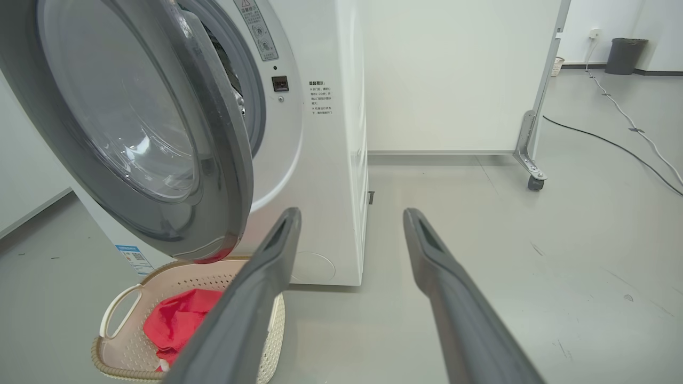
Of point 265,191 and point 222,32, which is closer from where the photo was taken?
point 222,32

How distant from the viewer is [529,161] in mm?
945

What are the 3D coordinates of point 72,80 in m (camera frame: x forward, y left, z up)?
(0.404, 0.435, 0.180)

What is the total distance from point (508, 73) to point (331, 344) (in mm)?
959

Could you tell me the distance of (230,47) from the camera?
34.8 cm

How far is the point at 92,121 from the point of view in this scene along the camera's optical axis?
439 mm

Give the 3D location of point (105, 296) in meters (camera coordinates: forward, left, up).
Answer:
(0.661, 0.611, -0.275)

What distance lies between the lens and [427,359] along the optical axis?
47.7cm

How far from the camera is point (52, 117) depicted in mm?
405

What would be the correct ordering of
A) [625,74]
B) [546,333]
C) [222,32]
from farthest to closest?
[625,74] > [546,333] > [222,32]

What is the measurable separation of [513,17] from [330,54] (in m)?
0.768

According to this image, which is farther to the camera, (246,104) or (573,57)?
(573,57)

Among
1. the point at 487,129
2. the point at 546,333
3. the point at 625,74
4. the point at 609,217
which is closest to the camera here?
the point at 546,333

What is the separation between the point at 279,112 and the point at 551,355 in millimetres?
640

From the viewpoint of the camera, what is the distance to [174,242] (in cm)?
40.0

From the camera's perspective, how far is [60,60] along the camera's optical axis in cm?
38.4

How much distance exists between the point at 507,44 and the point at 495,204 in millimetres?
505

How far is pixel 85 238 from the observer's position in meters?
0.876

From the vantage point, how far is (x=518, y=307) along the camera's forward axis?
54.9cm

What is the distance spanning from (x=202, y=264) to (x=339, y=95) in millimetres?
447

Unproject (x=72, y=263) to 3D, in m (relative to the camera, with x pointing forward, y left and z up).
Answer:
(0.776, 0.830, -0.222)

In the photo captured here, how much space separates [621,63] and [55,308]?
3856 millimetres

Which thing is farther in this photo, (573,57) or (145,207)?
(573,57)
